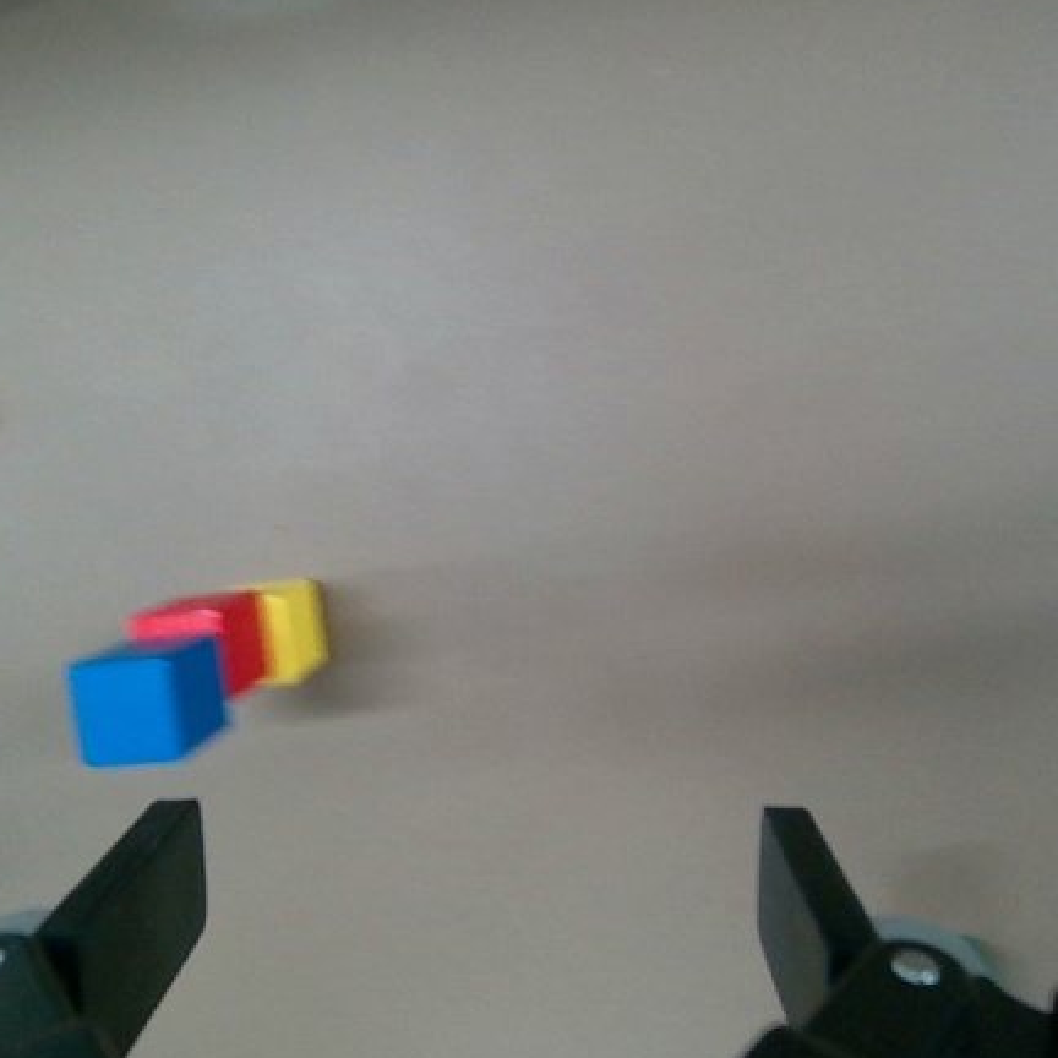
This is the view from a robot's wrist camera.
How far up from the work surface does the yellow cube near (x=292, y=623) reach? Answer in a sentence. As it sits, the yellow cube near (x=292, y=623) is 5.2 cm tall.
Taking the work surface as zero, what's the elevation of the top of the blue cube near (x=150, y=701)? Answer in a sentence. Measured up from the work surface, the highest point of the blue cube near (x=150, y=701) is at 15.3 cm.
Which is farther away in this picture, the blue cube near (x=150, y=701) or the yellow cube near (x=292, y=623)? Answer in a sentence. Between the blue cube near (x=150, y=701) and the yellow cube near (x=292, y=623), the one lying at greater depth is the yellow cube.
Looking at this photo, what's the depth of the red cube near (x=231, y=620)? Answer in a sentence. The z-distance from the camera to the red cube near (x=231, y=620) is 48.1 cm.
